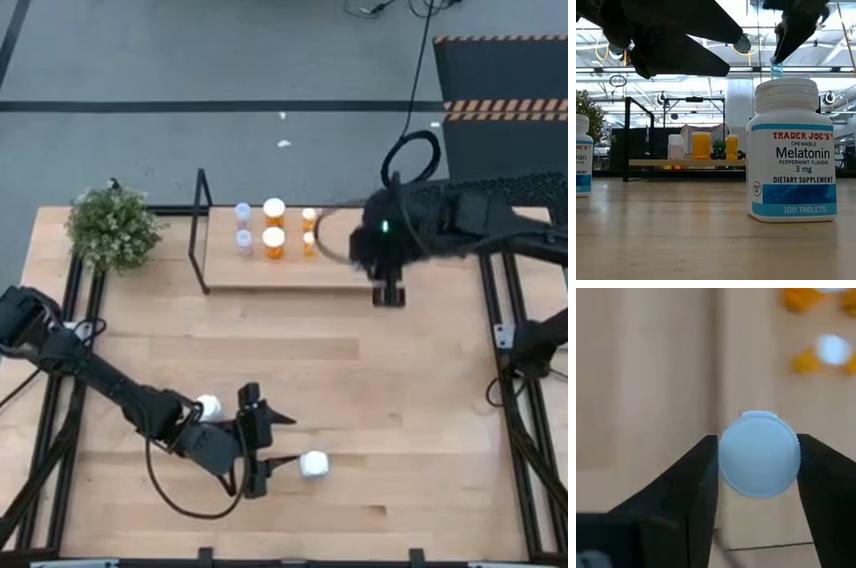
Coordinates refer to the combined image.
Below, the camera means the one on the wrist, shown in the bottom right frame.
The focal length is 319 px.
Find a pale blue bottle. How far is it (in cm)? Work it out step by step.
Pixel: (759, 455)
Edges: (759, 410), (759, 497)
Span in the image = 497 - 410 = 87 px
True span ≈ 2.7 cm
Distance = focal length · true span / span in the image = 319 · 2.7 / 87 = 9.9 cm
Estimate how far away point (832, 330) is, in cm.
34.7
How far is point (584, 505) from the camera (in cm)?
30.1
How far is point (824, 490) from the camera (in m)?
0.08
